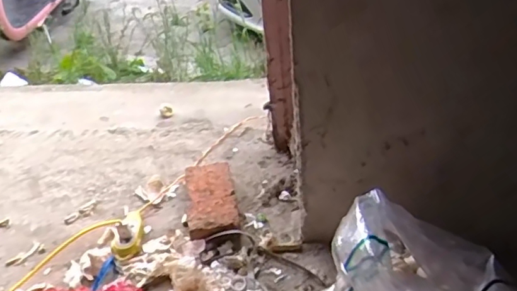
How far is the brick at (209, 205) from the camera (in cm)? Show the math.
Edges: (203, 165), (215, 233)
True size ≈ 16.2 cm
Size in pixels = sqrt((215 - 203)^2 + (233 - 165)^2) = 69 px
Focal length ≈ 500 px
Distance from the camera = focal length * true size / size in pixels = 500 * 16.2 / 69 = 117.4 cm
